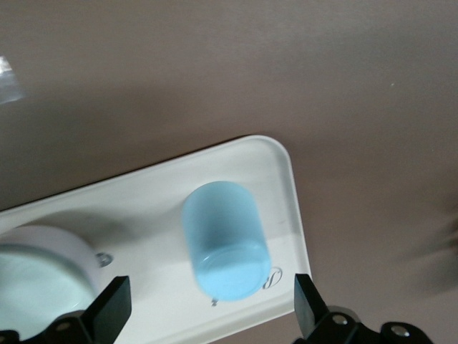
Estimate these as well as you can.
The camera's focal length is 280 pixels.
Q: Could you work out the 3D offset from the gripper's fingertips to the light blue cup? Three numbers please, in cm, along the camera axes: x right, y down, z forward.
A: (0.3, -2.7, 4.7)
